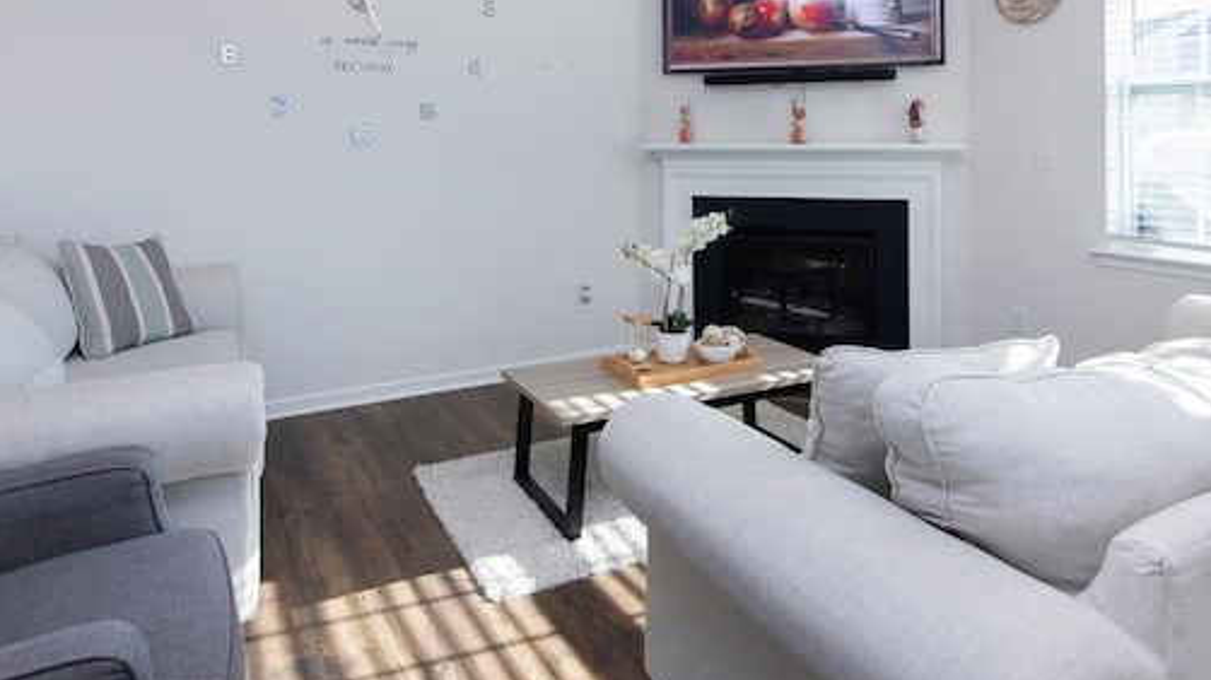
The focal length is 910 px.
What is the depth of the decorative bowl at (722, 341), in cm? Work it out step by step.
Edge pixels: (693, 345), (746, 345)
Real size ≈ 18.9 cm
Apparent size = 746 − 693 = 53 px
Distance = focal length × real size / apparent size = 910 × 18.9 / 53 = 324.5 cm
